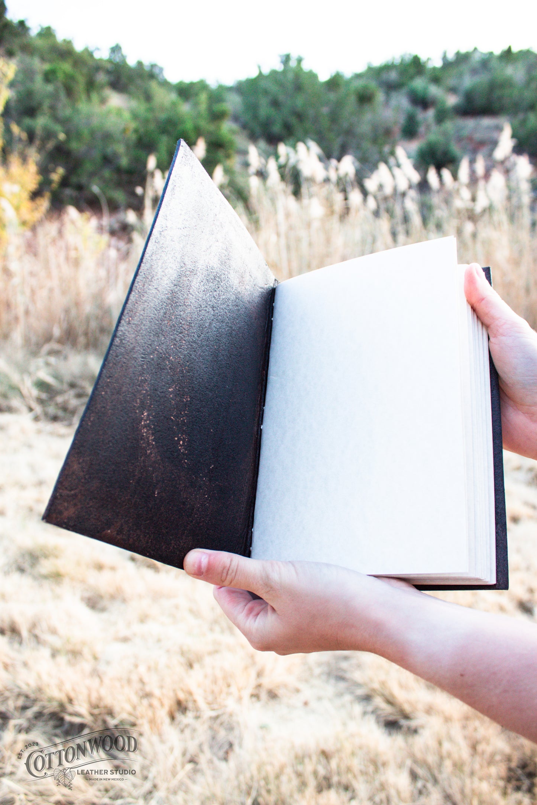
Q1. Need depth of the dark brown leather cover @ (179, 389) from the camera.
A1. I'd say 30.9 centimetres.

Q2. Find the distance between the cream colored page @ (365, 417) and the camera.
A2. 34.5 centimetres.

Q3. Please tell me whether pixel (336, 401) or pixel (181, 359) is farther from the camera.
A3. Pixel (336, 401) lies farther out.

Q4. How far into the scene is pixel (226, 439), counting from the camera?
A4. Pixel (226, 439) sits about 34.5 centimetres away.

